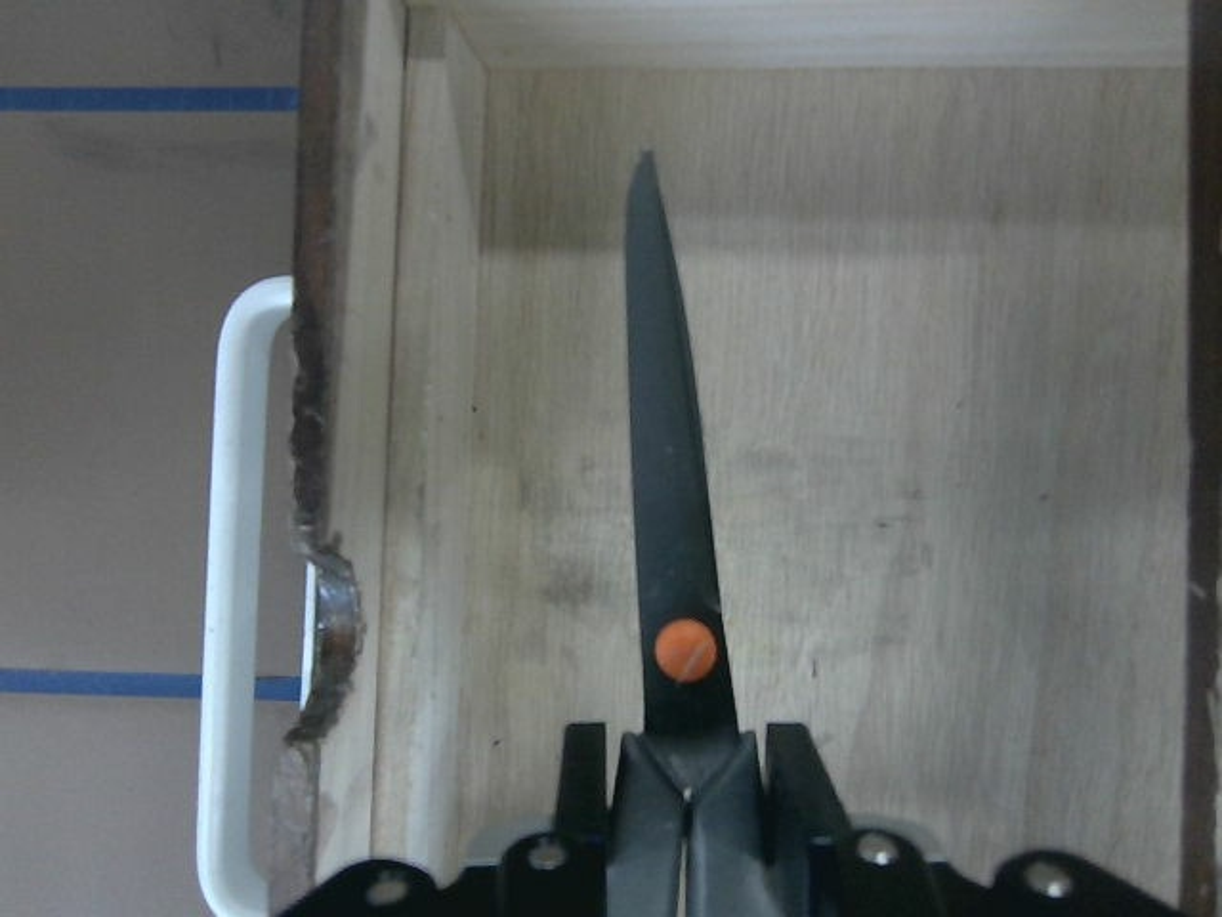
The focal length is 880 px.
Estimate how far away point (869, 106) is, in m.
0.237
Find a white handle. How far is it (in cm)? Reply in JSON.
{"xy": [235, 889], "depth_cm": 22.5}
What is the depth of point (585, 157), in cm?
24.7
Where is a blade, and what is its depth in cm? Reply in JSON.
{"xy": [676, 564], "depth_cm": 15.1}
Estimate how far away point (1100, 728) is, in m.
0.234
